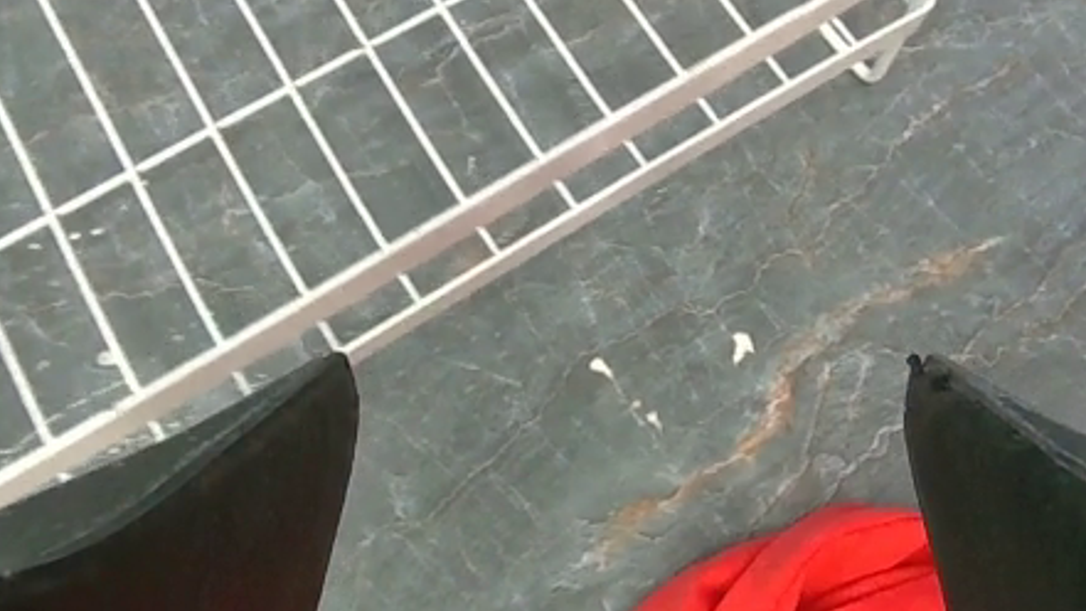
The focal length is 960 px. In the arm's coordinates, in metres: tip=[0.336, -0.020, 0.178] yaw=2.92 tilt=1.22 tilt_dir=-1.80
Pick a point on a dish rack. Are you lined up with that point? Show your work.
Dish rack: at (400, 151)
Where the gripper would land if it went straight down: (616, 503)
Error right in the picture ≈ -0.077 m
Error up in the picture ≈ 0.121 m
Picture right, in the arm's axes = (cos(yaw), sin(yaw)) = (cos(2.92), sin(2.92)) = (-0.976, 0.220)
Picture up, in the arm's axes = (-sin(yaw), cos(yaw)) = (-0.220, -0.976)
Move = error right × picture right + error up × picture up = -0.077 × (-0.976, 0.220) + 0.121 × (-0.220, -0.976) = (0.049, -0.135) m
Goal = tip + move = (0.336, -0.020) + (0.049, -0.135) = (0.385, -0.155) m
Distance to move = √(0.049² + (-0.135)²) = 0.144 m
Lined up (within 0.02 m)? 0.144 ≥ 0.02, so no
